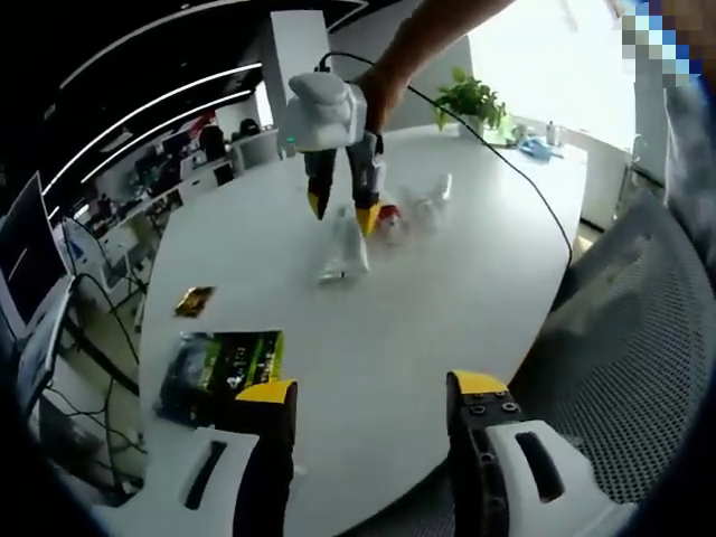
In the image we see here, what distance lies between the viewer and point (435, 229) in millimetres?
336

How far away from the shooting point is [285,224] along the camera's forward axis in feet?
1.390

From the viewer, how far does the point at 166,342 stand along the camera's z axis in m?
0.227

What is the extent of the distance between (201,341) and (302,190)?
1.469 feet

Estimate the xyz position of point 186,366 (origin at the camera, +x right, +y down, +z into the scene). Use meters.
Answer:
(-0.198, 0.110, 0.196)

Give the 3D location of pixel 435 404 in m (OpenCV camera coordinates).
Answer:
(0.055, 0.103, 0.152)

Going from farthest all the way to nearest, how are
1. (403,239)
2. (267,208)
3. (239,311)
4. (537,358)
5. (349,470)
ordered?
(267,208) > (403,239) > (239,311) > (537,358) > (349,470)

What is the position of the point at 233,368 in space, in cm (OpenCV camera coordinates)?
(-12.7, 9.8, 19.4)

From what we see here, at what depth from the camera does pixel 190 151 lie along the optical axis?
3.350 m

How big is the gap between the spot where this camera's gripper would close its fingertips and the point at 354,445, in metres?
0.078

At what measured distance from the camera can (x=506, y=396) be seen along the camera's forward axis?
75 mm

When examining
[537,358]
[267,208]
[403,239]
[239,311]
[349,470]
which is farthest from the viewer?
[267,208]

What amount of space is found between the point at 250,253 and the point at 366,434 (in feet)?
1.070

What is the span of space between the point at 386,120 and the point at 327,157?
8.6cm

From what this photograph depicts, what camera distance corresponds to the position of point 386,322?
0.222 meters

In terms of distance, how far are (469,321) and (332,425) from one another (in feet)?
0.500

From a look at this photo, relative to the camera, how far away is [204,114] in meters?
3.635

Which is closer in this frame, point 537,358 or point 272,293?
point 537,358

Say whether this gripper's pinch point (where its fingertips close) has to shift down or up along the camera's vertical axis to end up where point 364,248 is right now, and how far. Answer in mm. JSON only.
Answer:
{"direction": "up", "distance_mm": 75}

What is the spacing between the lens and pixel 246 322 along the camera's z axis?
24.4 cm

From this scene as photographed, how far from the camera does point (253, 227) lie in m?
0.444

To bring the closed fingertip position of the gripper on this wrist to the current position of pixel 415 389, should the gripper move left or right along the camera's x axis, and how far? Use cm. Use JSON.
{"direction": "right", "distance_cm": 4.4}

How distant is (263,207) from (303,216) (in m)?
0.159

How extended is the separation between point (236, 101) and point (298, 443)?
623.9cm

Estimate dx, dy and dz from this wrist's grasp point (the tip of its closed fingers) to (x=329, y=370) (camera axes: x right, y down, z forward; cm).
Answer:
(-2.6, 3.7, 6.5)

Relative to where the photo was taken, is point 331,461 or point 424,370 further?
point 424,370

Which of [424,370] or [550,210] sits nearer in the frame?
[424,370]
